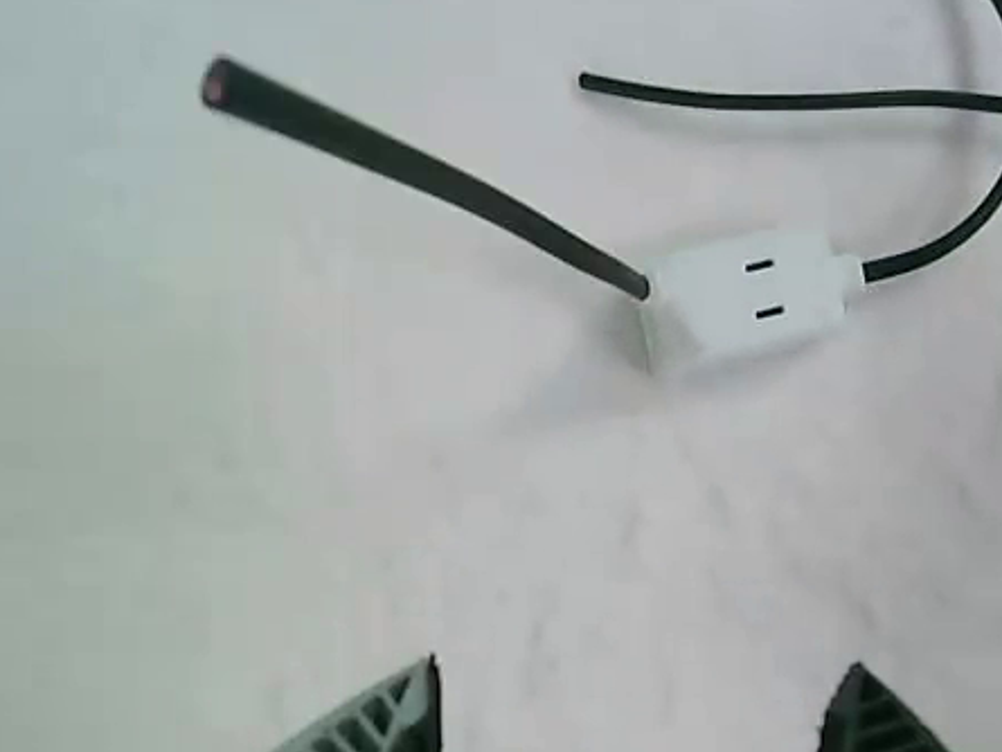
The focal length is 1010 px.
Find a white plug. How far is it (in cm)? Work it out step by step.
Pixel: (741, 296)
Edge pixels: (643, 320), (858, 269)
Apparent span = sqrt((858 - 643)**2 + (320 - 269)**2) = 221 px
True span ~ 5.7 cm
Depth = focal length * true span / apparent span = 1010 * 5.7 / 221 = 26.0 cm
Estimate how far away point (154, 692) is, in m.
0.290
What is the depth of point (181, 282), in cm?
29.0
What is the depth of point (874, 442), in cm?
26.8
